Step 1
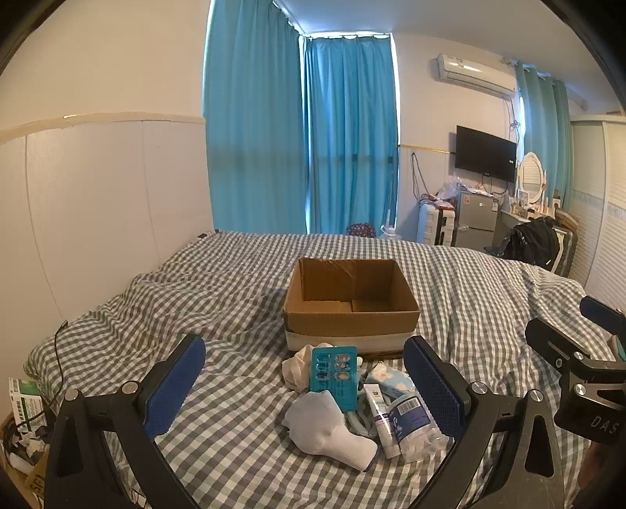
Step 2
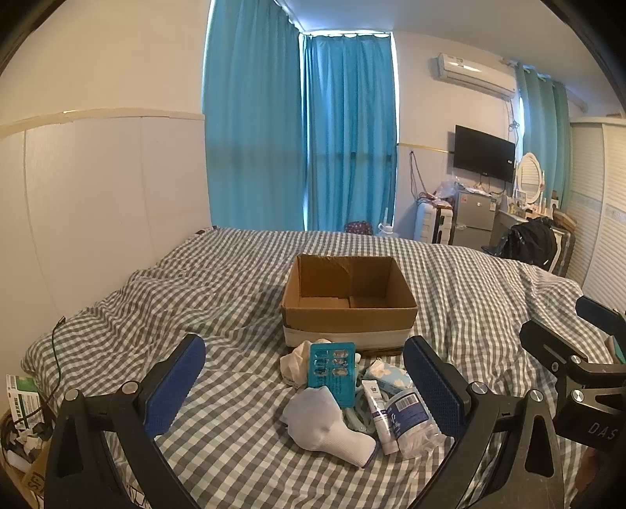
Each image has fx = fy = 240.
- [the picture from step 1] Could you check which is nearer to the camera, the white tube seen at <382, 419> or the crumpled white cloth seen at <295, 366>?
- the white tube
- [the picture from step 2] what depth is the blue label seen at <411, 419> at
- 23.1 centimetres
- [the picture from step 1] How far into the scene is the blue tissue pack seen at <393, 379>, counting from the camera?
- 31.4 centimetres
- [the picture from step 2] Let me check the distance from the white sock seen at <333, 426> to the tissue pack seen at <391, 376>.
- 12.9 centimetres
